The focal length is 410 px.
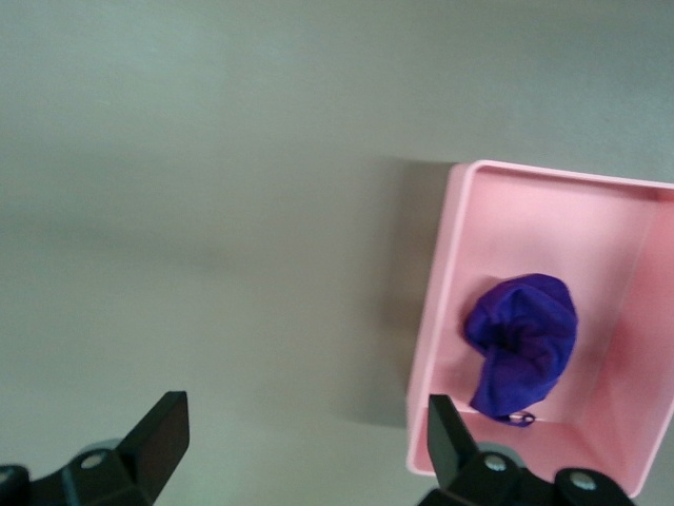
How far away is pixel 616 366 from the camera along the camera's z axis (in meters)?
0.46

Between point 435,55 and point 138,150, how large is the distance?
1.060 feet

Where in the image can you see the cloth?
[520,343]

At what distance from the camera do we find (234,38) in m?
0.40

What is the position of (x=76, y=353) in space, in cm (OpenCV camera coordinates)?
(-33.4, 12.6, 51.3)

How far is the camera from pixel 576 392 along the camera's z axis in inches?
19.59

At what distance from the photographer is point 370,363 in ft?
1.64

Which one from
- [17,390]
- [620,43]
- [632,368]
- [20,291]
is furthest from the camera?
[17,390]

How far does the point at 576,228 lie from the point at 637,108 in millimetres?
129

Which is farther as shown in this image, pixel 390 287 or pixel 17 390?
pixel 17 390

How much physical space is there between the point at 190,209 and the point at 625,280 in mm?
493

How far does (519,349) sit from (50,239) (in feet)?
1.79

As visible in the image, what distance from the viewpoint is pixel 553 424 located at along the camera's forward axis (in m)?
0.51

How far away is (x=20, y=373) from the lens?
0.53 m

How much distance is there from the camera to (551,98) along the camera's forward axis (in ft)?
1.32

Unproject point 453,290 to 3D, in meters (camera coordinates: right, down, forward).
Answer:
(0.130, 0.041, 0.466)

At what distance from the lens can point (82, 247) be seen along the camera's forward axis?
1.542 ft

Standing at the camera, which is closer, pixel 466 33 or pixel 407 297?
pixel 466 33
